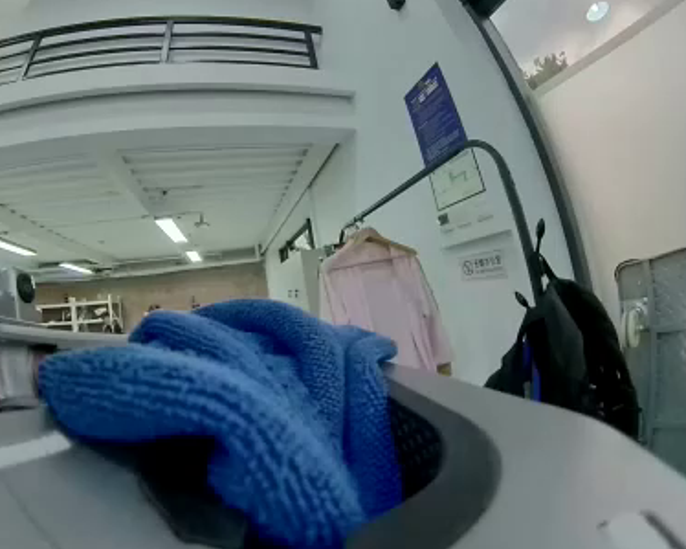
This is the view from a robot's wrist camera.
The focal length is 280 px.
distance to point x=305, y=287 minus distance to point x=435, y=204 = 2.5 ft
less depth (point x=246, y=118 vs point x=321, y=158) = point x=246, y=118
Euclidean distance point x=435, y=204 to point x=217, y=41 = 7.5 ft
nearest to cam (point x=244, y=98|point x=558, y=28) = point x=558, y=28
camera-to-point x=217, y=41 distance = 5.7 ft
